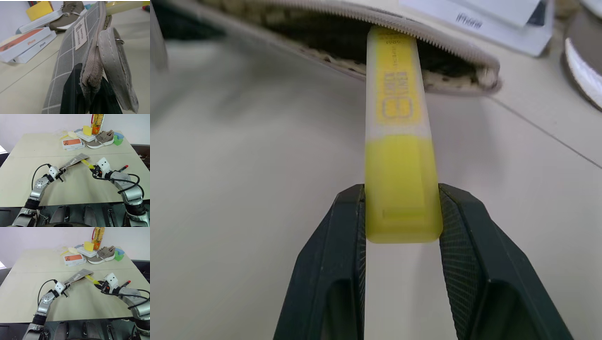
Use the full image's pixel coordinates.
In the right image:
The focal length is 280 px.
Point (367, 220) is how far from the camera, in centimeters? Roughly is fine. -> ~9 centimeters.
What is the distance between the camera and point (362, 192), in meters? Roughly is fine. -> ~0.09 meters.
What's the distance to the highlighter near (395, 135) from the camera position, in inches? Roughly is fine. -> ~4 inches.
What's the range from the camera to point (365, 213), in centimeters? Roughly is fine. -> ~9 centimeters.
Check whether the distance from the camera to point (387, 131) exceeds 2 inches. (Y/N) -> Y.
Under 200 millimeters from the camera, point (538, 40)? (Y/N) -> N.
